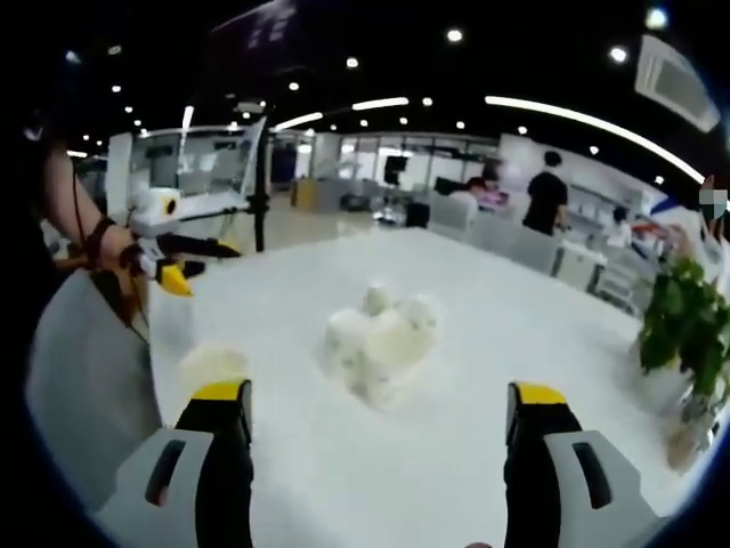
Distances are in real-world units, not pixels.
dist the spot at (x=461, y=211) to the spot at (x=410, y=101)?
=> 9.7 ft.
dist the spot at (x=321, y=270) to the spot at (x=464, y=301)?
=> 1.2 ft.
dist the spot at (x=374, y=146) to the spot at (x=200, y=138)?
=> 14.6 ft.
